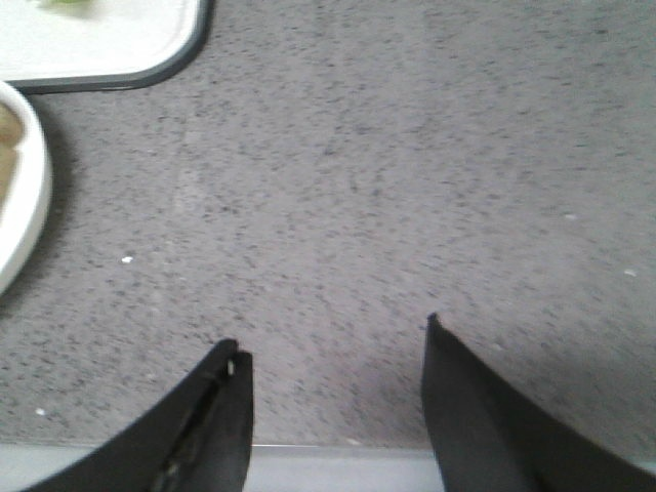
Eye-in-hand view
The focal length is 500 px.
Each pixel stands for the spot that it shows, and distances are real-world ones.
<question>How distant is point (404, 400) from point (345, 432)?</question>
<answer>Around 0.028 m, point to point.</answer>
<question>Can you estimate how far point (144, 99) is from point (279, 456)?</question>
<answer>About 0.214 m apart.</answer>
<question>does point (404, 400) sit closer to the lens than point (78, 300) does</question>
<answer>Yes.</answer>
<question>How big is the depth gap between point (144, 99) and point (345, 432)?</question>
<answer>Point (144, 99) sits 0.090 m further back.</answer>
<question>distance camera point (590, 328)</question>
<answer>0.217 m from the camera.</answer>
<question>Need depth of point (604, 285) from the camera.</question>
<answer>Looks like 0.224 m.</answer>
